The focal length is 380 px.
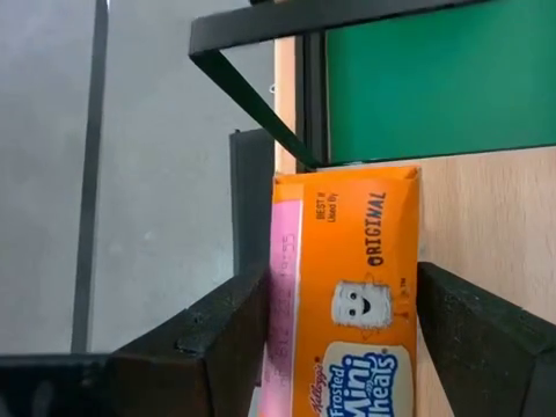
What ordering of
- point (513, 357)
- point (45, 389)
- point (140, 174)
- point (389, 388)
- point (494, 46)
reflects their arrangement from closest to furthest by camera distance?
point (45, 389) → point (513, 357) → point (389, 388) → point (494, 46) → point (140, 174)

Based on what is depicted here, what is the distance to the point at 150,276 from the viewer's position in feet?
4.208

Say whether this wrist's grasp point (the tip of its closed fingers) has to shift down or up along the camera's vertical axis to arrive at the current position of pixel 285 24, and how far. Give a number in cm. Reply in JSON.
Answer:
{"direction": "up", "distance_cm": 6.6}

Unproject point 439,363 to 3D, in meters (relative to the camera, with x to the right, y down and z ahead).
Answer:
(0.038, 0.037, 0.085)

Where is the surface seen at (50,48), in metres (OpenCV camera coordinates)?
(-0.950, -0.673, 1.651)

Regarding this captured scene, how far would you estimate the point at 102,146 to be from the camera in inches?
57.19

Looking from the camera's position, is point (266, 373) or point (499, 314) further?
point (266, 373)

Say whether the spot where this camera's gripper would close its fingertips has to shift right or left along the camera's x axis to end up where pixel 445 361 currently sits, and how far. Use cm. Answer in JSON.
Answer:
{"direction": "right", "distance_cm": 1.9}

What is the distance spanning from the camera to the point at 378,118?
260 mm

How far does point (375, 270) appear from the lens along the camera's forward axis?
8.6 cm

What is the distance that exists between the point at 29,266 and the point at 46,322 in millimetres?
228

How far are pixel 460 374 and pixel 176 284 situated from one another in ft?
4.072

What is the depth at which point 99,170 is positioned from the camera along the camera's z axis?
1.438m

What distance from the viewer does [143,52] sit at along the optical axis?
1.464 meters

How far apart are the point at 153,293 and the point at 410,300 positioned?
1288 millimetres

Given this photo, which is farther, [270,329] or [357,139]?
[357,139]

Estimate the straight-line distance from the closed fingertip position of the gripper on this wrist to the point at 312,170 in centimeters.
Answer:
12.1

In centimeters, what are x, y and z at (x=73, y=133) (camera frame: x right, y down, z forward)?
(-78.7, -28.9, 151.7)

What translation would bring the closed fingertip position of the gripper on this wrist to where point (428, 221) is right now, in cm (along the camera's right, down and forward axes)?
(6.2, -1.3, 8.9)

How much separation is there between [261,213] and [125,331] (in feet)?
2.917

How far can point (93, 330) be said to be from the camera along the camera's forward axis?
132.4 cm

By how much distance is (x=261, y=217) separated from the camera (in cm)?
64.2

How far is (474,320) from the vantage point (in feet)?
0.229

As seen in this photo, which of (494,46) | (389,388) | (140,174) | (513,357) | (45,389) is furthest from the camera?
(140,174)

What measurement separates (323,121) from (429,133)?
0.239 ft

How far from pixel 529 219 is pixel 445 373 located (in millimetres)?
136
